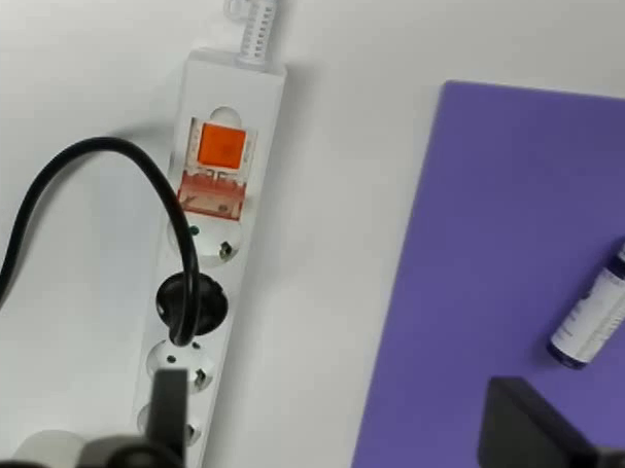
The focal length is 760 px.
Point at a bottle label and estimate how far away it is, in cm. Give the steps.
Location: (596, 315)
Endpoints: (566, 355), (623, 282)
Size in the image = √((623 − 566)² + (355 − 282)²) = 93 px
True size ≈ 4.9 cm
Distance = focal length × true size ÷ size in the image = 760 × 4.9 ÷ 93 = 40.0 cm
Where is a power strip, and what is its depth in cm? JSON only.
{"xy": [214, 245], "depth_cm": 41.0}
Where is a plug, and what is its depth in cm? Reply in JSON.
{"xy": [212, 303], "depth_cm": 42.5}
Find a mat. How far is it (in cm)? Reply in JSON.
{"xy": [496, 190], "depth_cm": 41.1}
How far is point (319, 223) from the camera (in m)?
0.432
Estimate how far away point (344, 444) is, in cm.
50.3
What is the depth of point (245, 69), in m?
0.371
